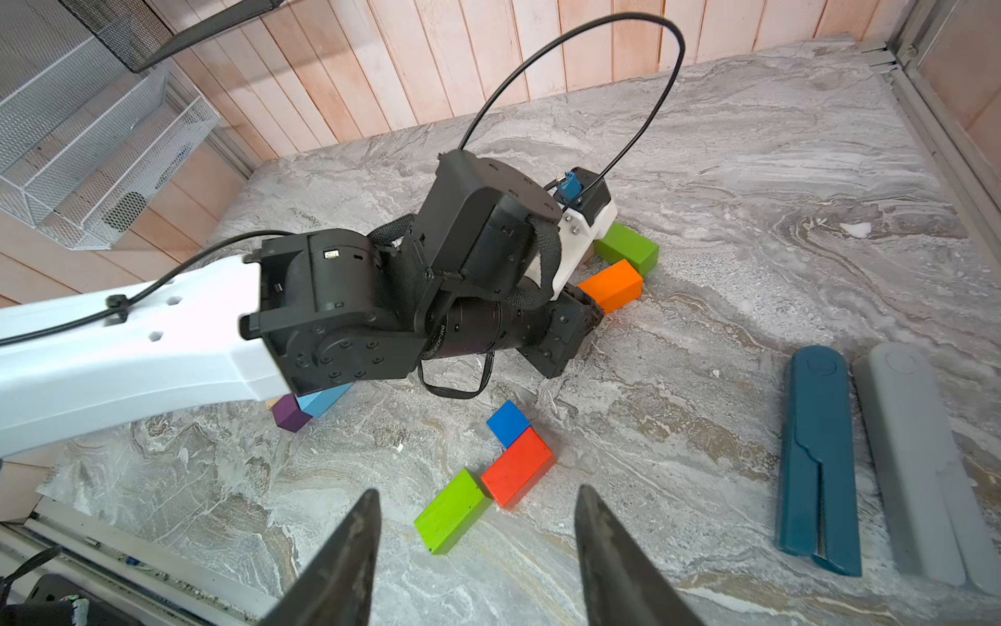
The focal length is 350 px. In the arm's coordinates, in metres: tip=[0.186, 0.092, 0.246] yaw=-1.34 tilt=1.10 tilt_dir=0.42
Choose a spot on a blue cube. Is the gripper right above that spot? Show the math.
Blue cube: at (509, 422)
Going straight down, the gripper lands at: (581, 548)
Error right in the image ≈ -0.047 m
Error up in the image ≈ 0.088 m
Image right, in the arm's axes = (cos(yaw), sin(yaw)) = (cos(-1.34), sin(-1.34)) = (0.229, -0.973)
Image up, in the arm's axes = (-sin(yaw), cos(yaw)) = (0.973, 0.229)
Move = error right × image right + error up × image up = -0.047 × (0.229, -0.973) + 0.088 × (0.973, 0.229) = (0.075, 0.066) m
Target = tip + move = (0.186, 0.092) + (0.075, 0.066) = (0.261, 0.158) m
Distance to move = √(0.075² + 0.066²) = 0.100 m
Lined up (within 0.02 m)? 0.100 ≥ 0.02, so no
